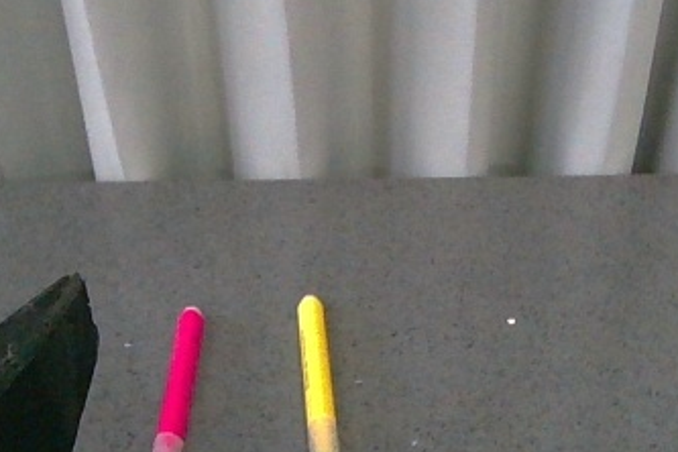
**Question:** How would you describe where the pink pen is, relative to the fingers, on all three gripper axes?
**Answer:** left 10.2 cm, down 28.5 cm, forward 22.7 cm

